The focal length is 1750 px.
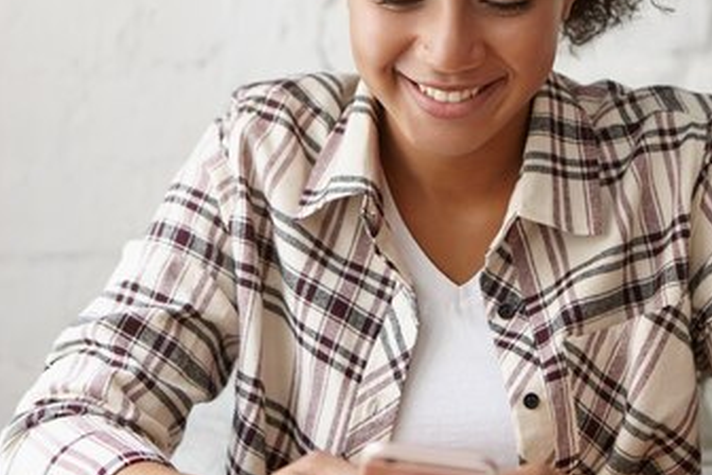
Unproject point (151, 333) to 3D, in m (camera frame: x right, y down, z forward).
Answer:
(-0.17, 0.08, 1.44)

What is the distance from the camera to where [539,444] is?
4.76 feet

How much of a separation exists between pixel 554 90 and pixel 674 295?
23 cm

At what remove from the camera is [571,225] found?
4.91 feet

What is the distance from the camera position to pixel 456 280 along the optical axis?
1.51m

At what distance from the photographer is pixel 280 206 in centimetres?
150

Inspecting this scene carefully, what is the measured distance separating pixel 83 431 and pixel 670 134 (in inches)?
22.8

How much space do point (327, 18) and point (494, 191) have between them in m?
0.55

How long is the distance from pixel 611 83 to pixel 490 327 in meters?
0.30

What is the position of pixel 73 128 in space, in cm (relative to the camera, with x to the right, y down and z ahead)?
(-33, -13, 206)

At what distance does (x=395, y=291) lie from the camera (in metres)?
1.48

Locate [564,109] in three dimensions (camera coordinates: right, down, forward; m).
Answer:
(0.19, -0.12, 1.56)

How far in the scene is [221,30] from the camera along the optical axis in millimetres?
2047

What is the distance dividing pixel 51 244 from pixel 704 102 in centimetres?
85

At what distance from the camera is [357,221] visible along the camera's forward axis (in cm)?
151

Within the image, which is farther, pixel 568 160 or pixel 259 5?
pixel 259 5

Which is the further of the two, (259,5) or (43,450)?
(259,5)

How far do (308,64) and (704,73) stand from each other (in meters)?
0.46

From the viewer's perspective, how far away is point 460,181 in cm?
156

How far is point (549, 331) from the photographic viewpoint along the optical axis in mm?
1471

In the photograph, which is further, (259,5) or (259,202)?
(259,5)
